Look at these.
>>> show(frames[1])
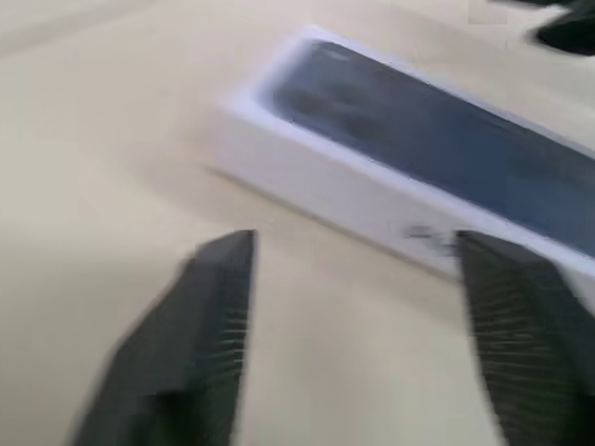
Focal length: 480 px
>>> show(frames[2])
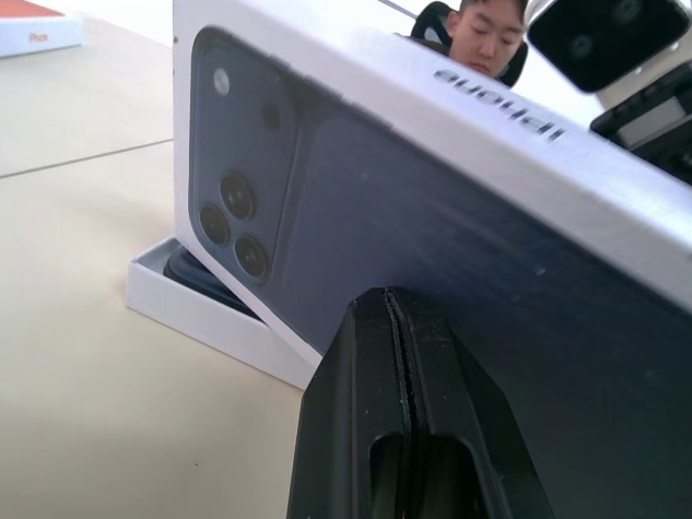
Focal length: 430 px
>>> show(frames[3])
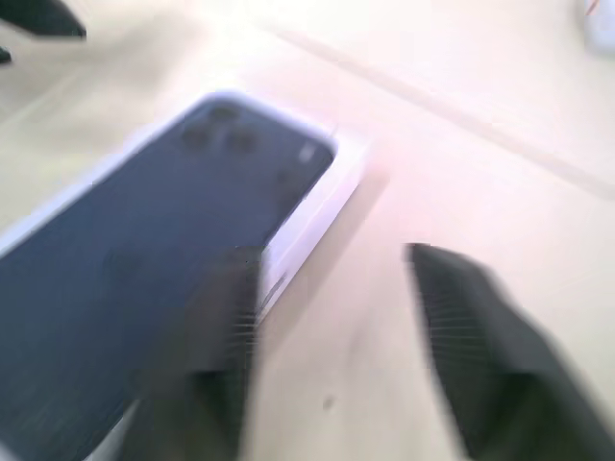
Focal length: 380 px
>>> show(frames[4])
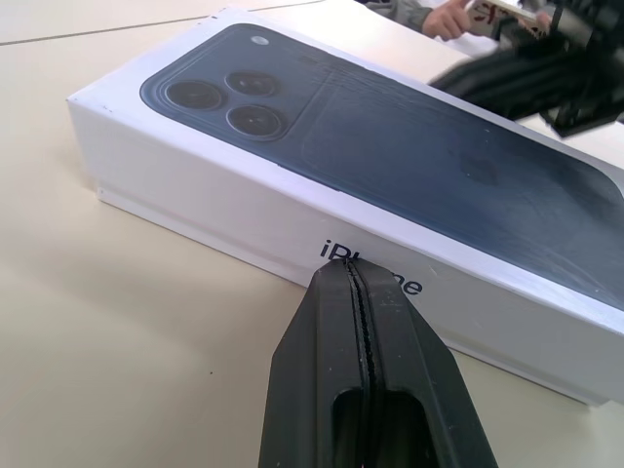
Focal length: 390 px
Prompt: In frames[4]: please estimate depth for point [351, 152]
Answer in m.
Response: Roughly 0.112 m from the viewpoint.

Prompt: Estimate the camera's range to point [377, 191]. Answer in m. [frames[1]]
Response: 0.150 m.

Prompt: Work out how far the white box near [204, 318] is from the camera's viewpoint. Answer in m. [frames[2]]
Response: 0.173 m, roughly.

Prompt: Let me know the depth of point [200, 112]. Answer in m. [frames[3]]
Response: The depth is 0.179 m.

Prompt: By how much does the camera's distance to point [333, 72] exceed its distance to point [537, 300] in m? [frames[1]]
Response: Around 0.110 m deeper.

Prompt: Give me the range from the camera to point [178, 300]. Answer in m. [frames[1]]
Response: It's 0.072 m away.

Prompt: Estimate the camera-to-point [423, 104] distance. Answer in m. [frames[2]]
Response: The camera is 0.086 m from point [423, 104].

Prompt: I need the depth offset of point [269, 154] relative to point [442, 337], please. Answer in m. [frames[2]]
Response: It's 0.042 m deeper.

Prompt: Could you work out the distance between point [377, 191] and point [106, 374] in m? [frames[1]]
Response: Straight line: 0.102 m.

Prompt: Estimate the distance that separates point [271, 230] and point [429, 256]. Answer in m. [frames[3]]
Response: My estimate is 0.067 m.

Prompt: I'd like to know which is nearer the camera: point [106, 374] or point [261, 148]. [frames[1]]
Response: Point [106, 374] is nearer.

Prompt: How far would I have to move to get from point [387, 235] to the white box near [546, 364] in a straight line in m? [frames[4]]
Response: Estimated: 0.066 m.

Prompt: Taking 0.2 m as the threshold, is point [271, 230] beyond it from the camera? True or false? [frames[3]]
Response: false

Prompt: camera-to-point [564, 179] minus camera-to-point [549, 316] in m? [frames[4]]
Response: By about 0.052 m.

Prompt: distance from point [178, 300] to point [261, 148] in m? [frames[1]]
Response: I'd say 0.091 m.

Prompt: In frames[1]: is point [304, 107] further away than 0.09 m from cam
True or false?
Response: true

